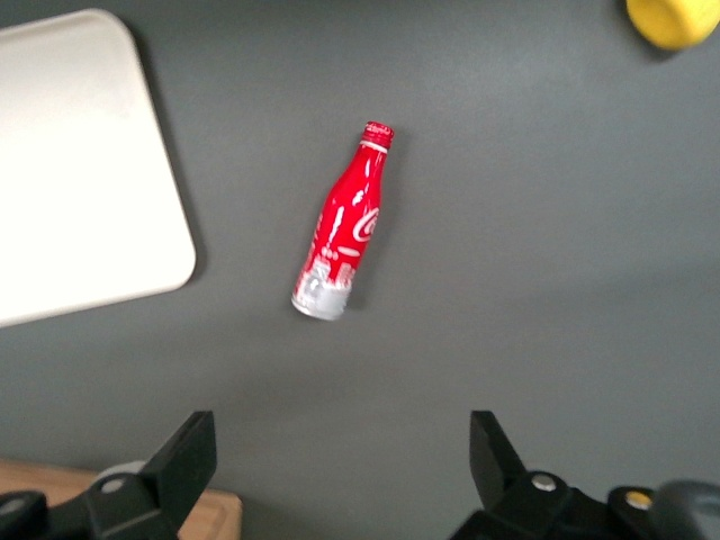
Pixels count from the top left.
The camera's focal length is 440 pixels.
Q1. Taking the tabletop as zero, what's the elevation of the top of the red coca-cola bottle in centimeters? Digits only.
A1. 5.2

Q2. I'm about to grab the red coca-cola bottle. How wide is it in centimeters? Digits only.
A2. 4.8

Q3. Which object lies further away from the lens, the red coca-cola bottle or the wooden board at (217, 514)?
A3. wooden board

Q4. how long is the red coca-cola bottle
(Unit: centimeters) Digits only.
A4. 18.6

